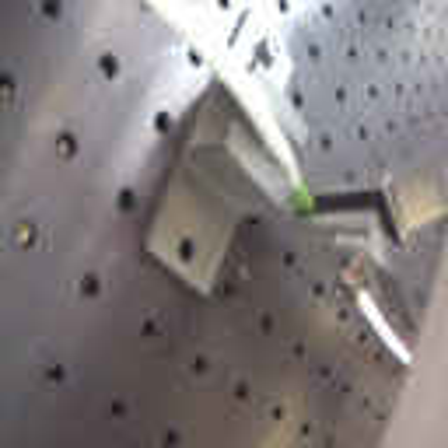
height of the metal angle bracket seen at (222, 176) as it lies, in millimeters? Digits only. 29
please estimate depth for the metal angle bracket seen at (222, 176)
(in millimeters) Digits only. 126
